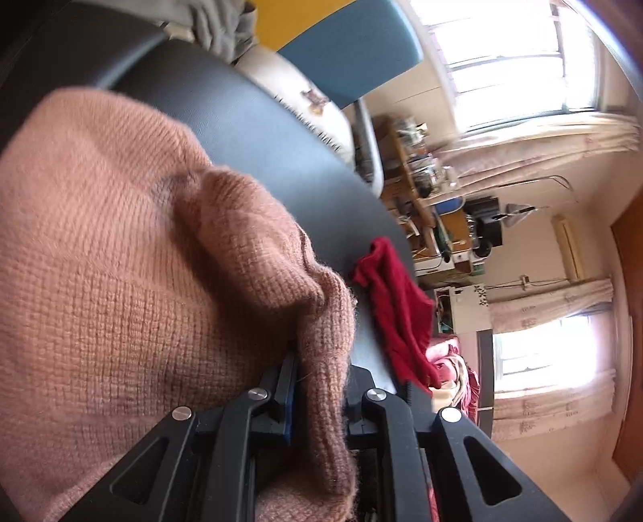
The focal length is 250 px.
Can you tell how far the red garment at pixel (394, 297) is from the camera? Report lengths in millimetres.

446mm

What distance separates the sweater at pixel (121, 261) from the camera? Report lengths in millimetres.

90mm

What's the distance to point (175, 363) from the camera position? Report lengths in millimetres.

101mm

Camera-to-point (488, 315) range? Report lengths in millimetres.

2231mm

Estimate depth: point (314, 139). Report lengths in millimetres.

396mm

